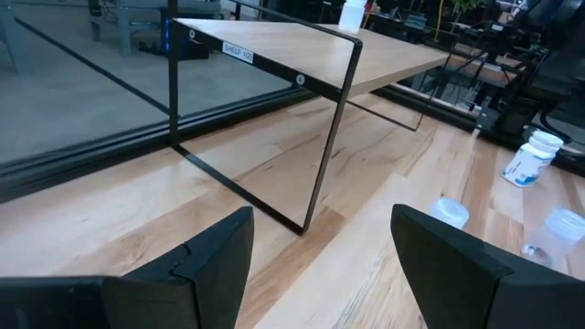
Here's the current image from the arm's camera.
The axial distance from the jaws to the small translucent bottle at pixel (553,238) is 17.0 cm.
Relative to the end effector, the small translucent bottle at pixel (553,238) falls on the right.
